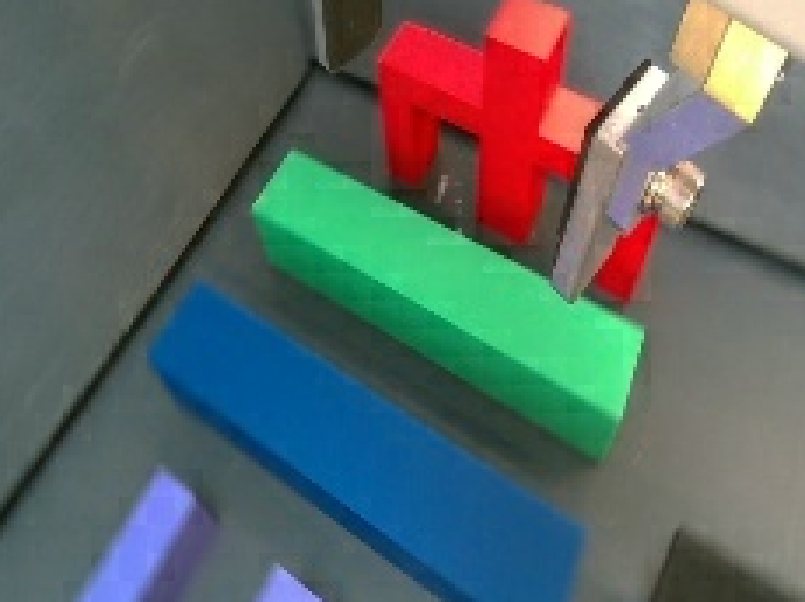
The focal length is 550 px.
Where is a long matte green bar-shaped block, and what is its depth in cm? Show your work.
Position in the image: (484, 316)
Opposite edges: (270, 185), (627, 400)
Span in the image = √((627 - 270)² + (400 - 185)²) = 417 px
Real span ≈ 19.6 cm
Distance from the camera = focal length × real span / span in the image = 550 × 19.6 / 417 = 25.9 cm
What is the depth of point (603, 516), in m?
0.25
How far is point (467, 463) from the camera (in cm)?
22.4
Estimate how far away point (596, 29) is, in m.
0.32
